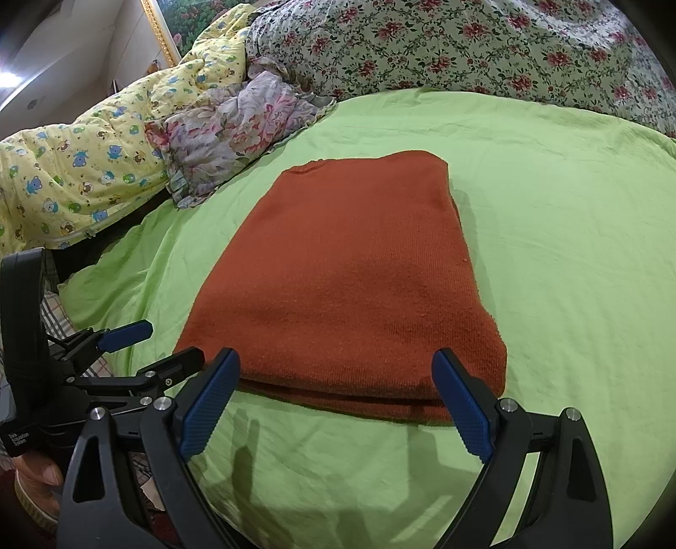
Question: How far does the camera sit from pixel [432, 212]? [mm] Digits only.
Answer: 196

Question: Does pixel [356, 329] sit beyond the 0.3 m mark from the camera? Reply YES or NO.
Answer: NO

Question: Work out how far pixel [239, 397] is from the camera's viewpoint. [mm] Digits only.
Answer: 164

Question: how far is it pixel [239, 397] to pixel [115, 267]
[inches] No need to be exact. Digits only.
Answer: 16

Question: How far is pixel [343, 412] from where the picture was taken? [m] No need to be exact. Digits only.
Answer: 0.14

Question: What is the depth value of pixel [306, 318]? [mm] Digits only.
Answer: 163

